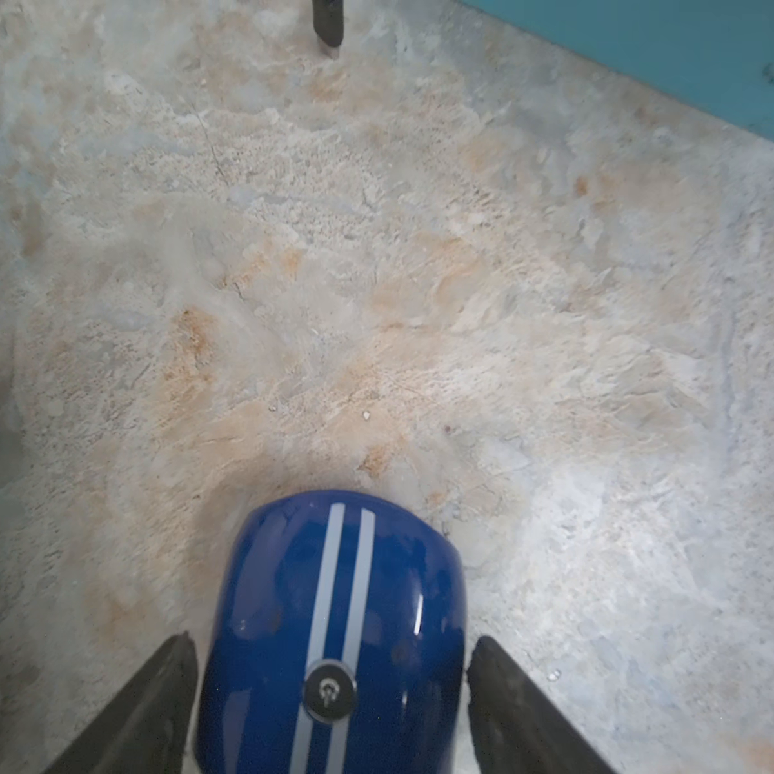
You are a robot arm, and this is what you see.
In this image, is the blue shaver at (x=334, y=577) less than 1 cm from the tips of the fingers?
nope
